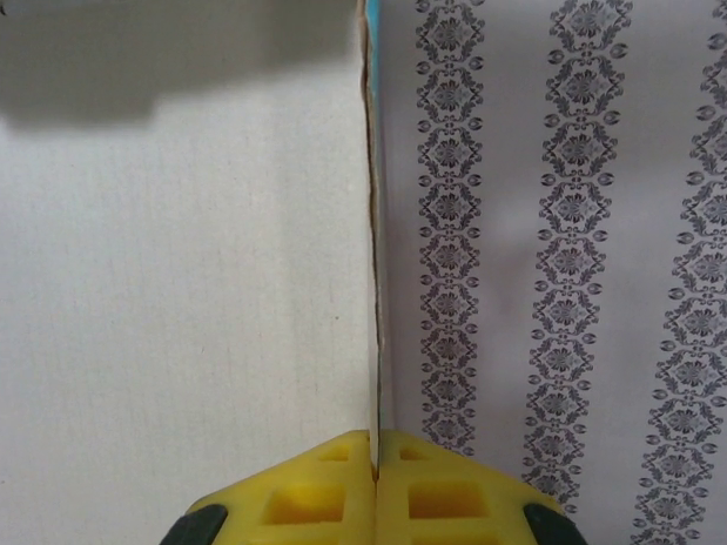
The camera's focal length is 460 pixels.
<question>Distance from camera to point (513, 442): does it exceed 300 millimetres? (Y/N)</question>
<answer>Y</answer>
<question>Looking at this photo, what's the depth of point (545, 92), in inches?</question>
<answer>18.3 inches</answer>
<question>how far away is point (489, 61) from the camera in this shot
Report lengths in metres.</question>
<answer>0.473 metres</answer>
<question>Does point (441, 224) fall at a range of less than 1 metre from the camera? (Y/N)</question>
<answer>Y</answer>
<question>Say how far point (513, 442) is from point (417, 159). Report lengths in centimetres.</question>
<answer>37.7 centimetres</answer>
